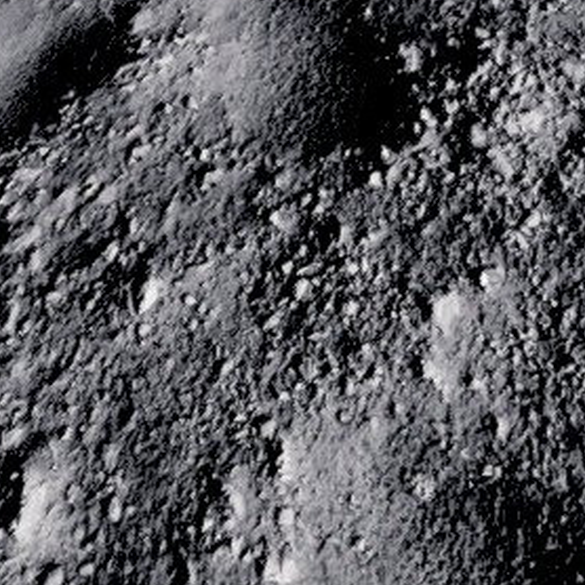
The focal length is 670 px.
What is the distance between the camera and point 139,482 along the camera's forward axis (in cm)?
156

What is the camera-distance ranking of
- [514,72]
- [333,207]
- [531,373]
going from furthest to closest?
1. [514,72]
2. [333,207]
3. [531,373]

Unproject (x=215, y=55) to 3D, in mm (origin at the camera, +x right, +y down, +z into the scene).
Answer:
(-263, -808, 2183)

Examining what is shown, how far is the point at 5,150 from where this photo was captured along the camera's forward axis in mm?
2100

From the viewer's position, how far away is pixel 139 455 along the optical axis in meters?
1.59

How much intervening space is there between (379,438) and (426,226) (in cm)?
55

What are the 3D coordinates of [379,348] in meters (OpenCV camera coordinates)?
(0.18, 0.11, 1.65)

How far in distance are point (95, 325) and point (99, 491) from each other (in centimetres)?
41

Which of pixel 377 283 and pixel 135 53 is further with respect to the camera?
pixel 135 53

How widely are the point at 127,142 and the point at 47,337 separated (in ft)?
2.22

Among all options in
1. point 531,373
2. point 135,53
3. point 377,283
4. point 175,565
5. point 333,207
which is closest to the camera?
point 175,565

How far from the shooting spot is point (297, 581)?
1448 millimetres

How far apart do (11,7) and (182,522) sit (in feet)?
7.01

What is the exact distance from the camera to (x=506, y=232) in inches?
69.0

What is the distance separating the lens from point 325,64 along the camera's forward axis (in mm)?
2097

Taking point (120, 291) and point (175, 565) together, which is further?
point (120, 291)

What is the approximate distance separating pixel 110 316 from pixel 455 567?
94 centimetres

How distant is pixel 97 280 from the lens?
181 centimetres

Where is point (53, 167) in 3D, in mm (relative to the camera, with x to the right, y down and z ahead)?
(-769, -400, 2033)

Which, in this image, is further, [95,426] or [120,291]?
[120,291]

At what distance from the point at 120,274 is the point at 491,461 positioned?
98cm

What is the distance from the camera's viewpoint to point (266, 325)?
1.70 metres

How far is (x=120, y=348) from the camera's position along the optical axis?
1714 millimetres
